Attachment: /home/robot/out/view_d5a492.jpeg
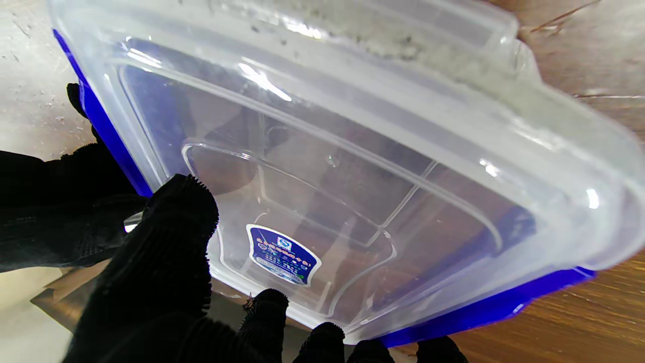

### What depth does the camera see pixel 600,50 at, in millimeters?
around 80mm

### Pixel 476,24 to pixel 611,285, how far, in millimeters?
around 179mm

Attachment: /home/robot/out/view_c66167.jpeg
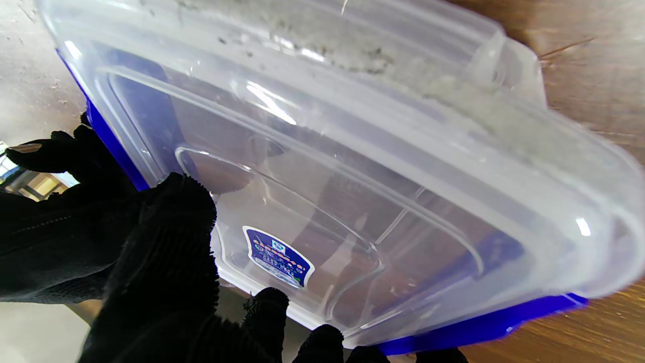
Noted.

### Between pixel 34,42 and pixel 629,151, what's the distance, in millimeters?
around 388mm

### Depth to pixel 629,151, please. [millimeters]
around 85mm

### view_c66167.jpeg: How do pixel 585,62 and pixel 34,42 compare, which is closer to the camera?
pixel 585,62

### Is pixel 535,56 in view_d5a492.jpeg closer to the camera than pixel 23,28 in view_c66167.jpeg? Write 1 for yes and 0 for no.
1

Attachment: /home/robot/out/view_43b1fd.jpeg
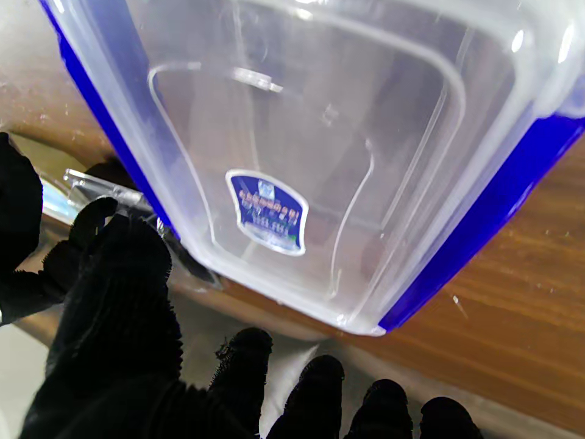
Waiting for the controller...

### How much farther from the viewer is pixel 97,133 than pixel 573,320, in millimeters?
around 104mm

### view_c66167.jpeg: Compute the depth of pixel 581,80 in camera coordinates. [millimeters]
around 83mm

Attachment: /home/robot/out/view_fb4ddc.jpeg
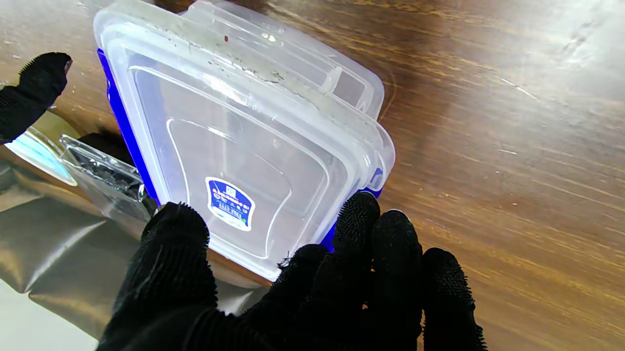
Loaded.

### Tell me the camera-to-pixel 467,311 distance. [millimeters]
around 87mm

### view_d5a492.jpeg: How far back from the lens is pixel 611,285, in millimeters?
around 156mm

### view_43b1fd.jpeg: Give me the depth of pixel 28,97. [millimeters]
around 326mm

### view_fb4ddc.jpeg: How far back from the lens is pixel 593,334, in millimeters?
around 228mm

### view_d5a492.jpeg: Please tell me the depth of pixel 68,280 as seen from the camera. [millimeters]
around 651mm

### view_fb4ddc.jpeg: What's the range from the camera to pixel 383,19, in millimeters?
around 129mm

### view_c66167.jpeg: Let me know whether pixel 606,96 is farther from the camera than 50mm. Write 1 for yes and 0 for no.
1

